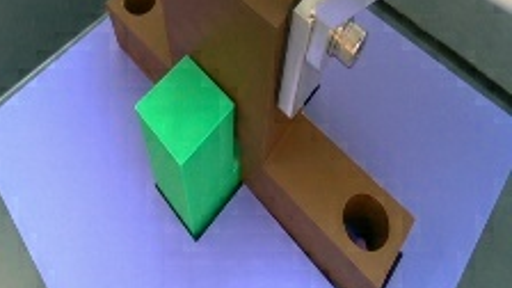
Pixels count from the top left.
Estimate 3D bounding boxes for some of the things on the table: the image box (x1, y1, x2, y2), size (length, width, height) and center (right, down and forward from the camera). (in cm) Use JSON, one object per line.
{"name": "green rectangular block", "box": [135, 57, 240, 238], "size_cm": [3.4, 3.3, 5.4], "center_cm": [-3.0, 0.0, 16.6]}

